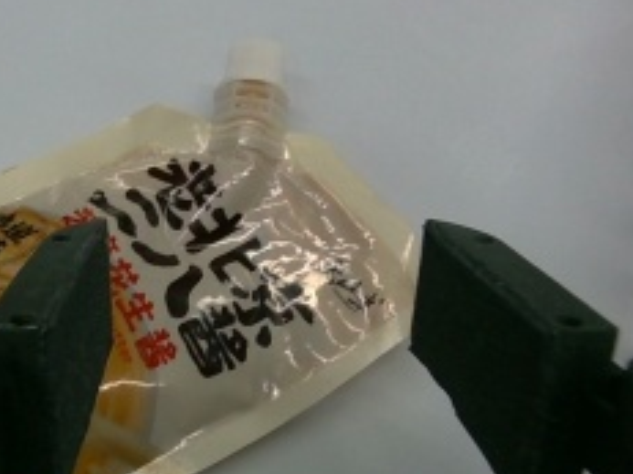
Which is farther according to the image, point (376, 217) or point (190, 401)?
point (376, 217)

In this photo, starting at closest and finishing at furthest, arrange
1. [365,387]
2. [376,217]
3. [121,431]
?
[121,431] → [365,387] → [376,217]

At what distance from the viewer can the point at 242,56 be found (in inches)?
7.65

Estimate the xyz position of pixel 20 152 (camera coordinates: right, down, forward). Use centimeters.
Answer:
(-8.6, -2.5, 16.1)

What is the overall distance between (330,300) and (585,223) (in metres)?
0.09

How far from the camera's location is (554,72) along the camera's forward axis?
22.8 cm

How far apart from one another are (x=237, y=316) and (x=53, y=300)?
0.241ft

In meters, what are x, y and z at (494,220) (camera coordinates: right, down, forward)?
(0.051, -0.005, 0.185)

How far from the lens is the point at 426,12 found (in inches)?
9.15

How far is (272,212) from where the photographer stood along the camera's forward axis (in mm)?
157

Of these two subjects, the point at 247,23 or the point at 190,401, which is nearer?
the point at 190,401

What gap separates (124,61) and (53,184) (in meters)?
0.06

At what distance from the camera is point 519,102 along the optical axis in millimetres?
215

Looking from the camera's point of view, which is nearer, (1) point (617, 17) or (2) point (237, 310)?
(2) point (237, 310)

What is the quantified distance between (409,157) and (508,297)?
115 millimetres

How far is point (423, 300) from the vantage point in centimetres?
10.0

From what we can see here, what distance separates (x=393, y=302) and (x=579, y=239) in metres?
0.07

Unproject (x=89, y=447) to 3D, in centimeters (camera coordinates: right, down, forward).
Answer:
(-4.8, 4.5, 12.0)

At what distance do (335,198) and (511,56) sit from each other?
0.336 ft

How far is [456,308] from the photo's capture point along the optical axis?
91 millimetres

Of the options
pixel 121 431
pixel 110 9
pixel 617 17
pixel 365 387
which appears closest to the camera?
pixel 121 431

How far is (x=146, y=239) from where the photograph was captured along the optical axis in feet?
0.47

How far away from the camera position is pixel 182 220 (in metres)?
0.15
